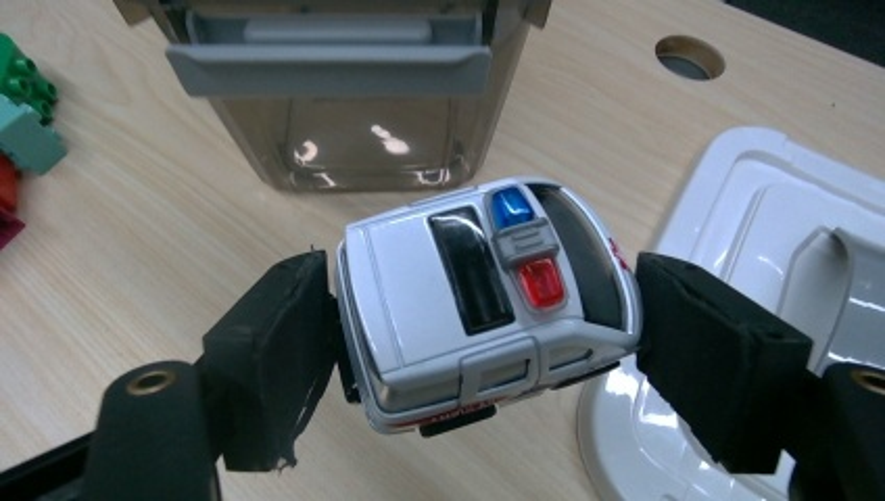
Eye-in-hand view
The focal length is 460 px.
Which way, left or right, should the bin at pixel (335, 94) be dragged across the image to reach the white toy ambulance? right
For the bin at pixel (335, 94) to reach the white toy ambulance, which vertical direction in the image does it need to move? down
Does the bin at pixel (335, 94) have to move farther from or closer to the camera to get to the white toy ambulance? closer
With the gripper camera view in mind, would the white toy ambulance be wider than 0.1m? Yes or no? No.
